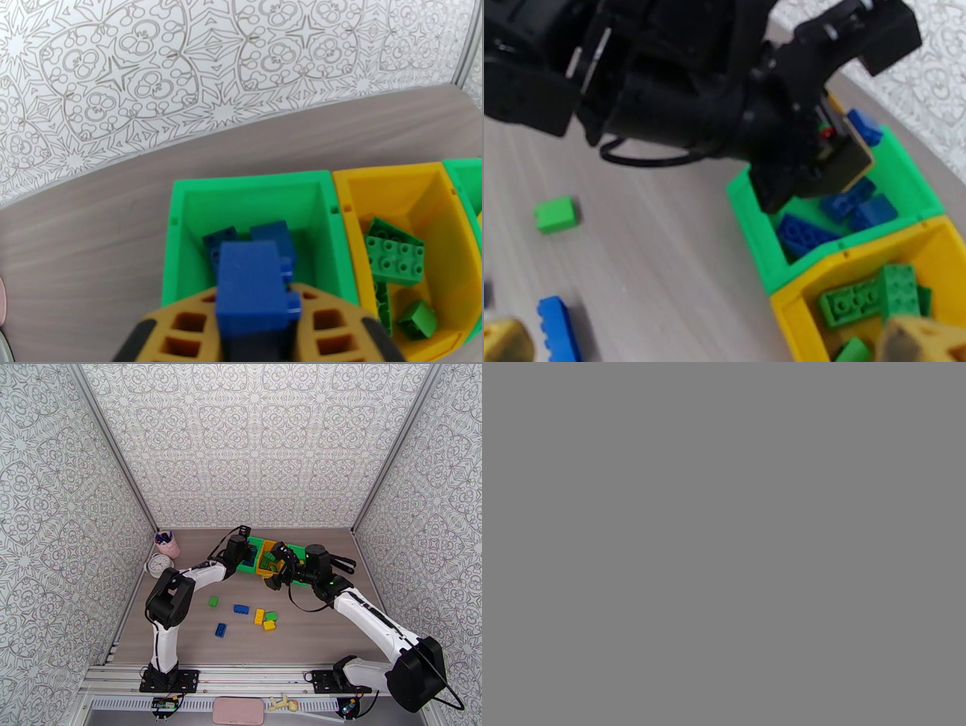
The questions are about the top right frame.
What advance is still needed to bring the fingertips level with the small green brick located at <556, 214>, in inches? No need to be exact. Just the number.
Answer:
10
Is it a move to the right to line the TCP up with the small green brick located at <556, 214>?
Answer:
Nope.
